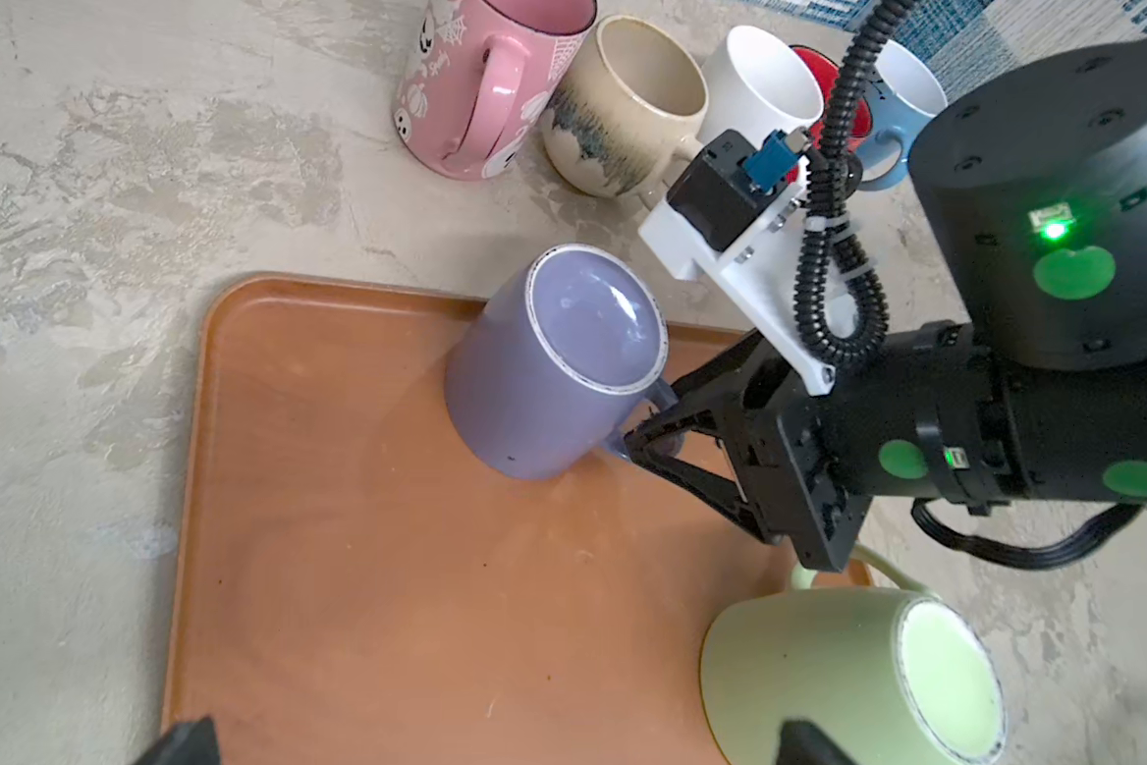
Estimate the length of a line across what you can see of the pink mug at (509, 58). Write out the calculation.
Real size: about 8.0 cm
Opposite edges: (421, 27), (560, 76)
Apparent size = sqrt((560 - 421)^2 + (76 - 27)^2) = 147 px
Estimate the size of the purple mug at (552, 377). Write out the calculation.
Real size: about 11.4 cm
Opposite edges: (476, 454), (644, 286)
Apparent size = sqrt((644 - 476)^2 + (454 - 286)^2) = 238 px
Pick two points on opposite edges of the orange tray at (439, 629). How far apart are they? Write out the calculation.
Real size: about 26.9 cm
Opposite edges: (176, 601), (725, 606)
Apparent size = sqrt((725 - 176)^2 + (606 - 601)^2) = 549 px
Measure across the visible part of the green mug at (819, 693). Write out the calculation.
Real size: about 12.2 cm
Opposite edges: (712, 731), (979, 639)
Apparent size = sqrt((979 - 712)^2 + (731 - 639)^2) = 282 px
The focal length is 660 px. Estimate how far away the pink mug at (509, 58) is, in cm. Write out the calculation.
Distance = focal length * real size / apparent size = 660 * 8.0 / 147 = 35.9 cm
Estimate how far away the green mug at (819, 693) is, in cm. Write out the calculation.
Distance = focal length * real size / apparent size = 660 * 12.2 / 282 = 28.6 cm
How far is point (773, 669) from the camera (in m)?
0.295
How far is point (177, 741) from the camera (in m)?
0.084
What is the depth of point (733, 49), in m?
0.451
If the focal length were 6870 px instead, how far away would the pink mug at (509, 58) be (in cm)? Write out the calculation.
Distance = focal length * real size / apparent size = 6870 * 8.0 / 147 = 373.9 cm
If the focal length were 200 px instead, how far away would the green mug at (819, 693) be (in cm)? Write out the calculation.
Distance = focal length * real size / apparent size = 200 * 12.2 / 282 = 8.7 cm
